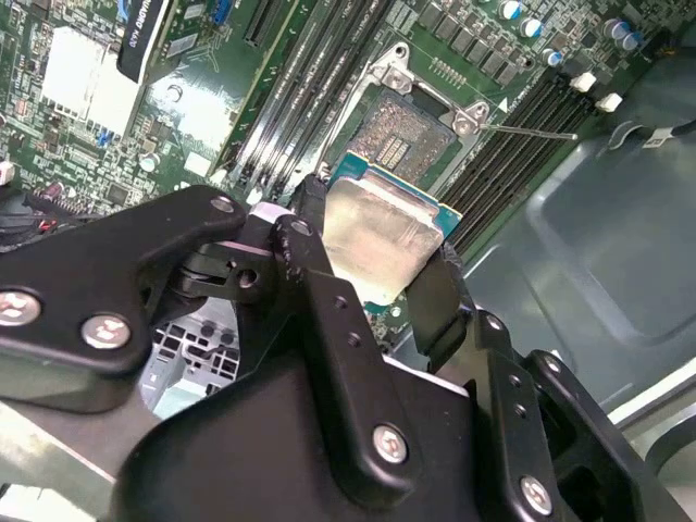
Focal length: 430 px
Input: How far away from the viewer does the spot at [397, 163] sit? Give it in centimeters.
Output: 25.6 cm.
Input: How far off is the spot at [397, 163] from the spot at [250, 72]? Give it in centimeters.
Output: 9.6 cm.
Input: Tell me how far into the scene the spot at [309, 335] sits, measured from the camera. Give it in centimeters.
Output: 7.9 cm.
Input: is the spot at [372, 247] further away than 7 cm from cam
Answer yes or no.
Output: Yes.
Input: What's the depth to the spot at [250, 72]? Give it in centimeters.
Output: 23.0 cm.
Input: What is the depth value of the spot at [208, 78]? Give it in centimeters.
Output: 23.1 cm.
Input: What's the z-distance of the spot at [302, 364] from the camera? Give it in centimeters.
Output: 7.7 cm.
